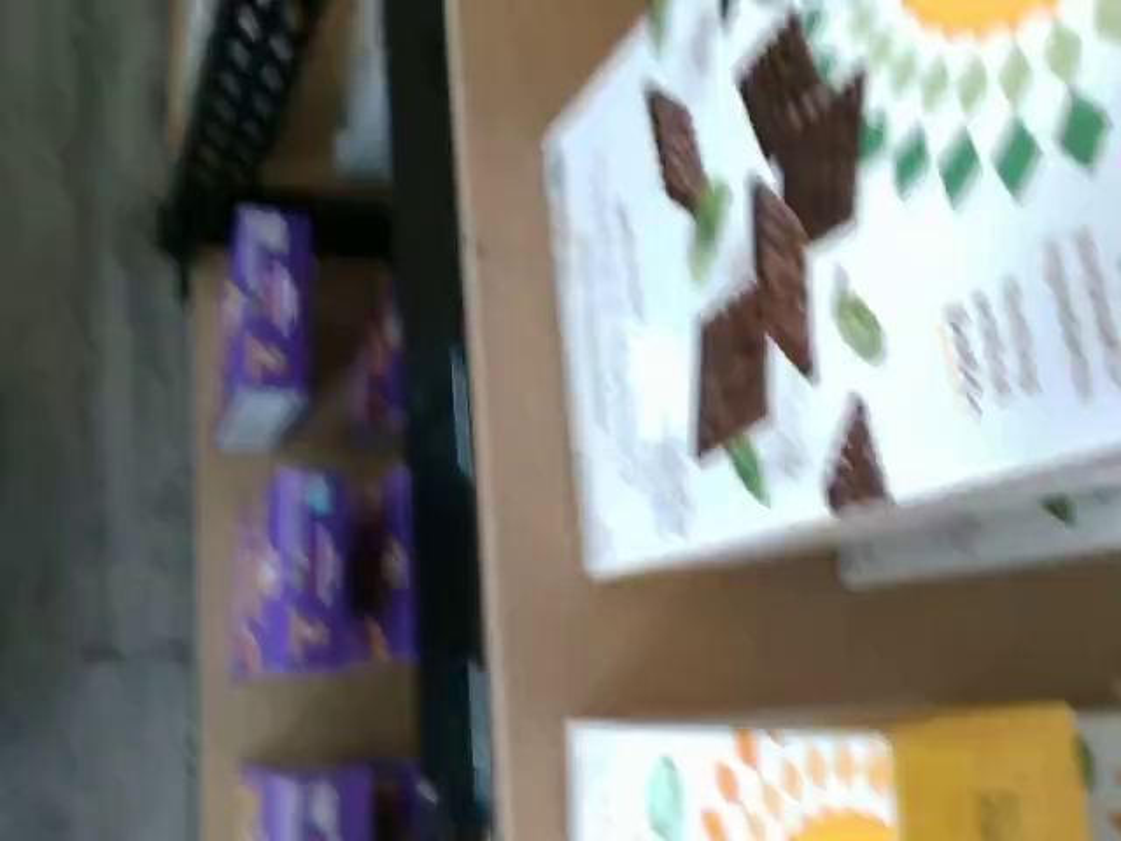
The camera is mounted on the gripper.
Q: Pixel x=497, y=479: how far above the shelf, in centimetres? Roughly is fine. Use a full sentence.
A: Relative to the shelf, the height of pixel x=497, y=479 is 0 cm.
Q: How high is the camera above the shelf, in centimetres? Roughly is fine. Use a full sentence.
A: The lens's height over the shelf is 28 cm.
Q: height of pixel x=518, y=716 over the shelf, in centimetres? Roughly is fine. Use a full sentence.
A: Pixel x=518, y=716 is 0 cm above the shelf.
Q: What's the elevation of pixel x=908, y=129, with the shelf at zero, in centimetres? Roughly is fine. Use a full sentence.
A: Measured up from the shelf, pixel x=908, y=129 is at 15 cm.
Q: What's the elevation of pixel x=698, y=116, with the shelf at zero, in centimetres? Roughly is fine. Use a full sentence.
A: Pixel x=698, y=116 is 9 cm above the shelf.
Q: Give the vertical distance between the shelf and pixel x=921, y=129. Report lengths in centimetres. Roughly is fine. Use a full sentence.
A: Pixel x=921, y=129 is 15 cm above the shelf.
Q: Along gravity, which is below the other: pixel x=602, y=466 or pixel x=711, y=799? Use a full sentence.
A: The one that's lower is pixel x=602, y=466.
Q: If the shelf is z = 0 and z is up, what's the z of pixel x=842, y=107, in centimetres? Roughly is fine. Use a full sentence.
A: Pixel x=842, y=107 is 14 cm above the shelf.
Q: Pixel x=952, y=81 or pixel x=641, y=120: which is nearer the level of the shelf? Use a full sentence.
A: The one that's lower is pixel x=641, y=120.
